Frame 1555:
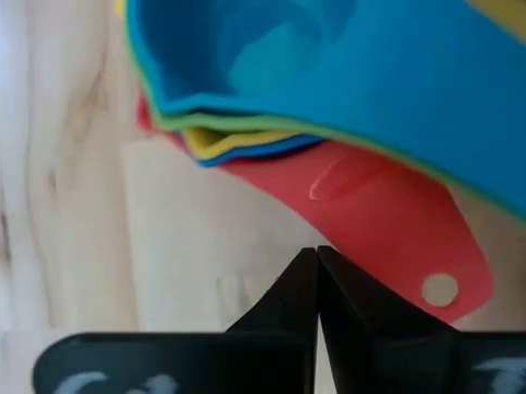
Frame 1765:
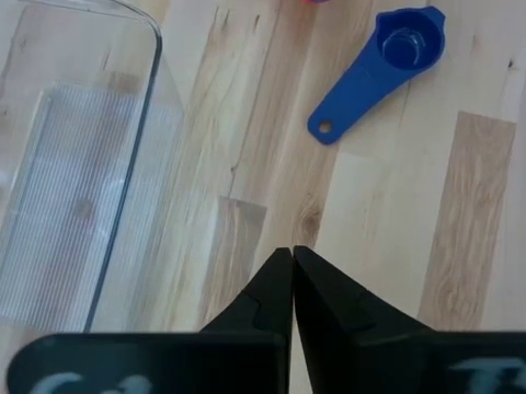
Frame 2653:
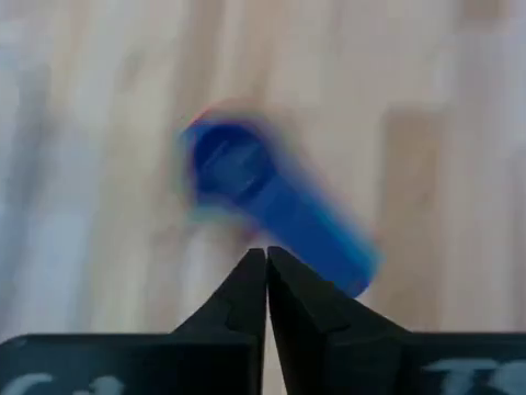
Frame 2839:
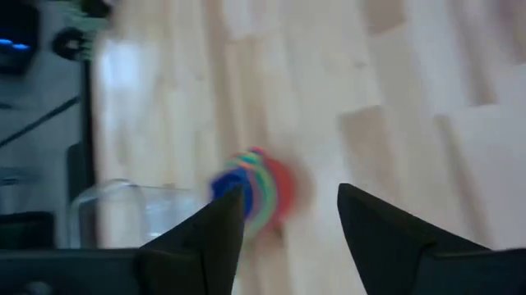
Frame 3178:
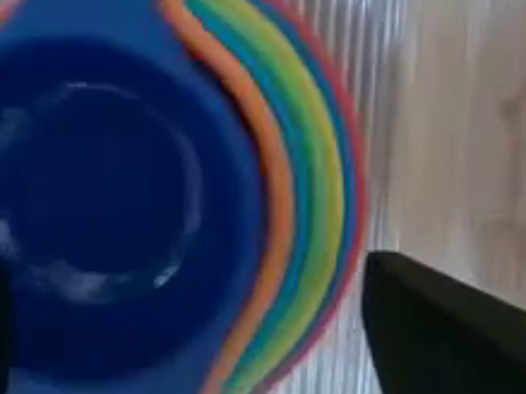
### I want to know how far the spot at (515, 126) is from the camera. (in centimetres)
17.6

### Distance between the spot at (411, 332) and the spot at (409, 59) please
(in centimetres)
9.0

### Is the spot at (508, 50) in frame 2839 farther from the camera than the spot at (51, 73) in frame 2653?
No.

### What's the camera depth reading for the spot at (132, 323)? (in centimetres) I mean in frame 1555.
17.0

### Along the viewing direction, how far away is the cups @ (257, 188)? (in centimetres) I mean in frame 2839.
26.5

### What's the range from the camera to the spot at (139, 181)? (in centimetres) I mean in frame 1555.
17.4

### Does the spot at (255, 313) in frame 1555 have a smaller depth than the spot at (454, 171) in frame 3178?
Yes.

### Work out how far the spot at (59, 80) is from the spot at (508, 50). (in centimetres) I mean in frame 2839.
323.7

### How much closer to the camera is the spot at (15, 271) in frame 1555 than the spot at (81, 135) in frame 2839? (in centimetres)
34.6

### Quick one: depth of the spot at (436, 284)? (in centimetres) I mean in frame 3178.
10.0

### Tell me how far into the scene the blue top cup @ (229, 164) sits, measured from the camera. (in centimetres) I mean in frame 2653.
27.1

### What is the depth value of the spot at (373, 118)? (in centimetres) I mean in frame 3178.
17.7

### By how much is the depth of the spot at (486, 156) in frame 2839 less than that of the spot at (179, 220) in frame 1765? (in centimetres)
6.1

